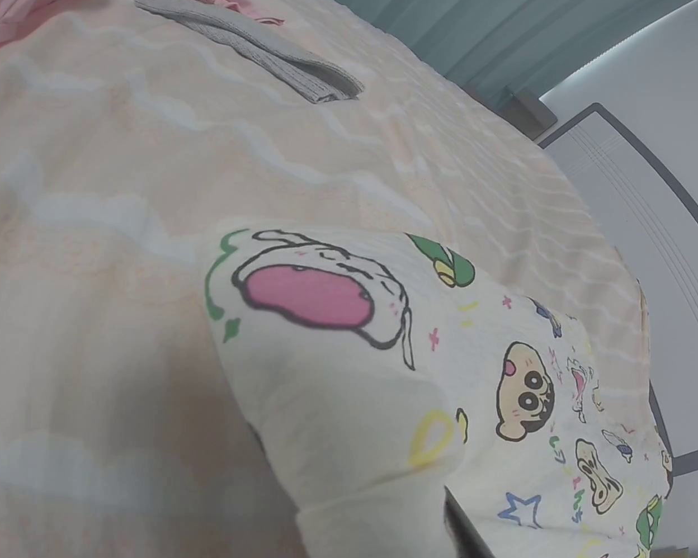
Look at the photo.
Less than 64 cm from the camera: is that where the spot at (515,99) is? No
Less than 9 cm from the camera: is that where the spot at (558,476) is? No
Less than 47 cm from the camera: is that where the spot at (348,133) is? Yes
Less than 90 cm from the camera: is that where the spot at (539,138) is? No
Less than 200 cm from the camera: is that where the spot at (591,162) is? Yes
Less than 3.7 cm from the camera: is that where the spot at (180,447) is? No
